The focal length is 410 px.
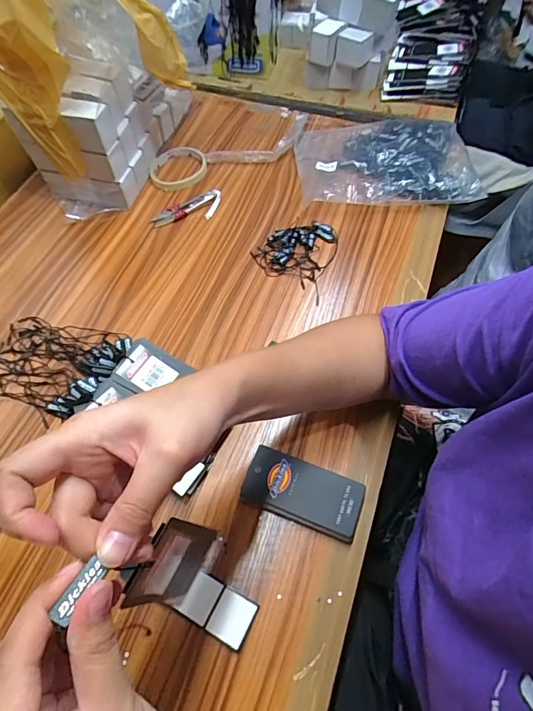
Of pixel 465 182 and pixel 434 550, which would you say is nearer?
pixel 434 550

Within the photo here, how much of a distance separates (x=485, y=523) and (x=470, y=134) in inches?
43.36

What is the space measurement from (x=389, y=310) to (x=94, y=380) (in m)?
0.32

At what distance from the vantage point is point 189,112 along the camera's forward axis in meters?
0.70

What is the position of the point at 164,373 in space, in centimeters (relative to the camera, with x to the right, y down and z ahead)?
(-10.3, 1.8, 41.0)

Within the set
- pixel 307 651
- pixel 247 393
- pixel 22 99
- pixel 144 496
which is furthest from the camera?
pixel 22 99

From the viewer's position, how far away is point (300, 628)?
0.34m

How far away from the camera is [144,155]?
603 millimetres

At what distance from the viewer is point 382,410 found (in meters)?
0.43

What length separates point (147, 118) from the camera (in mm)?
604

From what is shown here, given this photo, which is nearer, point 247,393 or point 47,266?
point 247,393

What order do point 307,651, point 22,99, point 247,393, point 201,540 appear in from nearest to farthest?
point 247,393 → point 307,651 → point 201,540 → point 22,99

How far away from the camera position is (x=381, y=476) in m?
0.40

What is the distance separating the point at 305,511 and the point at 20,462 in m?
0.26

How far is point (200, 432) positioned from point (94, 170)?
48.6 centimetres

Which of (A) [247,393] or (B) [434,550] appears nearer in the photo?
(A) [247,393]

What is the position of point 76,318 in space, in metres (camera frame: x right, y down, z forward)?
(-0.231, -0.045, 0.497)

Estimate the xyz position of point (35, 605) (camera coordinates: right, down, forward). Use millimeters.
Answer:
(-91, 98, 159)

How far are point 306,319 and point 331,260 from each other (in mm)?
101

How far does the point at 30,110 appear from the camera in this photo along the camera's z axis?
0.49 m

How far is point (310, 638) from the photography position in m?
0.33

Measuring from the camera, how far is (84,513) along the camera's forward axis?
185mm

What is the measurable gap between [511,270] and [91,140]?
2.558 ft
